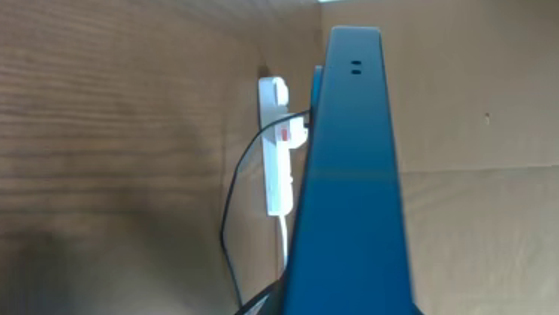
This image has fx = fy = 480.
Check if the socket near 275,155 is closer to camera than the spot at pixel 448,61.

yes

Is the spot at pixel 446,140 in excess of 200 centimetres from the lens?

no

